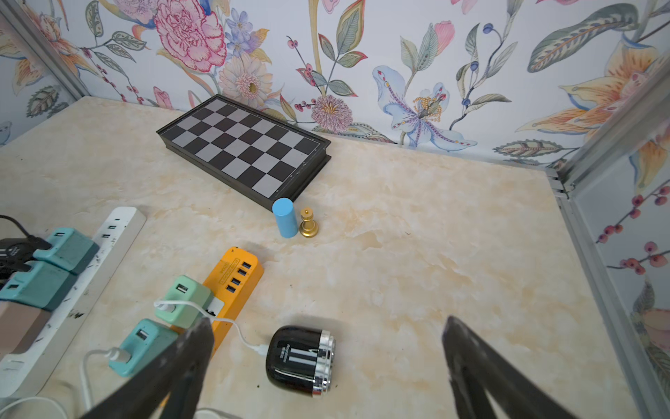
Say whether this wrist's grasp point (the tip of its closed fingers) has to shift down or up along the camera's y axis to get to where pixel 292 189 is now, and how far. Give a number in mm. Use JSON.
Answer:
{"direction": "up", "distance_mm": 69}

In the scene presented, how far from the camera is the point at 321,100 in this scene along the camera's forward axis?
0.489m

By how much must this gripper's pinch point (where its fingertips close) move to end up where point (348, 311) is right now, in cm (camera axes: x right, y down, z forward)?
(2.7, 8.0, 20.3)

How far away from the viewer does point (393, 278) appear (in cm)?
32.2

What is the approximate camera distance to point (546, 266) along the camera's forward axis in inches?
12.79

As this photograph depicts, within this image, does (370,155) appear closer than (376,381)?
No

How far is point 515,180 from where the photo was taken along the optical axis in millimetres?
413

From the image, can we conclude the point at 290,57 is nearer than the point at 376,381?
No

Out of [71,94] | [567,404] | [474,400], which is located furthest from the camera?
[71,94]

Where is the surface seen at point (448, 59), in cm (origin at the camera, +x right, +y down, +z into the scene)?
(19.4, -21.0, 37.3)

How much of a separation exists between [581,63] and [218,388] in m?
0.616

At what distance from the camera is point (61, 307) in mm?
286

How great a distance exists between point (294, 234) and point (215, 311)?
139 millimetres

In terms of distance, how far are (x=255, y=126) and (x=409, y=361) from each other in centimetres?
44.2

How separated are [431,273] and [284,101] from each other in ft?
1.395

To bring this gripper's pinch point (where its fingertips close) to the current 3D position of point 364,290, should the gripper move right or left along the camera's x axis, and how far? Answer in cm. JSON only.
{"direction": "right", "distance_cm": 4.9}

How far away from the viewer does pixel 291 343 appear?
249mm

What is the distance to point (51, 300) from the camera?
0.279 metres

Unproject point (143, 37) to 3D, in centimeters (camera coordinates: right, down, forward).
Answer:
(-38.9, -32.1, 49.5)

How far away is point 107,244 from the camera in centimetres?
33.5

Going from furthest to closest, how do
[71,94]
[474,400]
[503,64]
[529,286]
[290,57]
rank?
[71,94], [290,57], [503,64], [529,286], [474,400]

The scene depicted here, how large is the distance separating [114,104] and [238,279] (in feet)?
2.066

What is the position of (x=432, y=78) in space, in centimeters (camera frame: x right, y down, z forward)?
(18.0, -19.5, 40.0)

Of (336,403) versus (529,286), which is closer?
(336,403)

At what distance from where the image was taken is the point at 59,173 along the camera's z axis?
0.468 metres

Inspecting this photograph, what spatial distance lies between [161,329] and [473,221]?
426mm

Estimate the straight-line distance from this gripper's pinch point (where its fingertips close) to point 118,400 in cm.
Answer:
6.5
